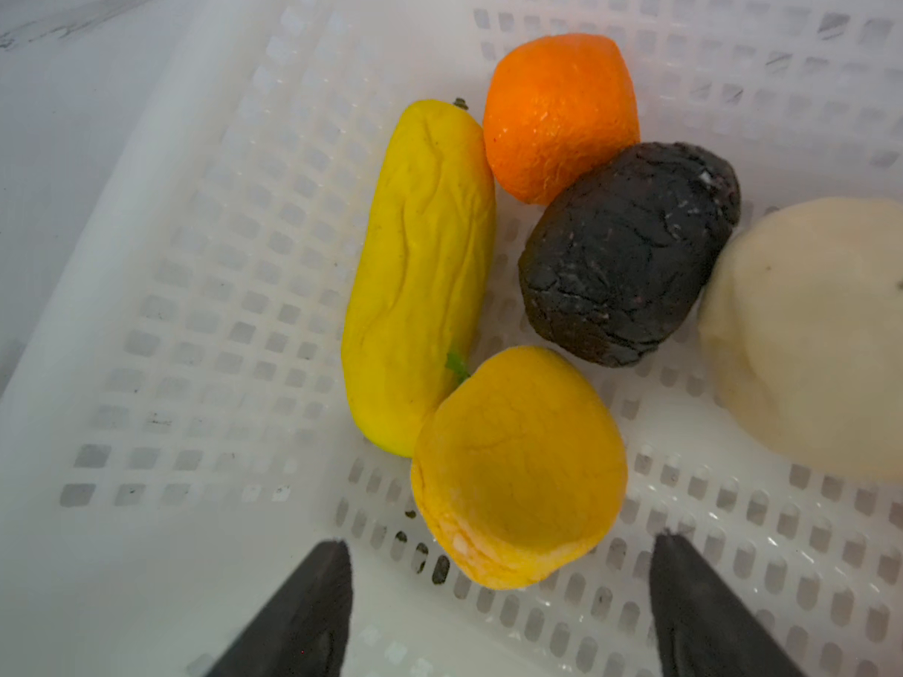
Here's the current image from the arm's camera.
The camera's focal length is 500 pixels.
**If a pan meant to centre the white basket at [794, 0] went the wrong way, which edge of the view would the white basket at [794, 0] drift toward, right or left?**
right

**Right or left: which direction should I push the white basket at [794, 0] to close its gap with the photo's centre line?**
left

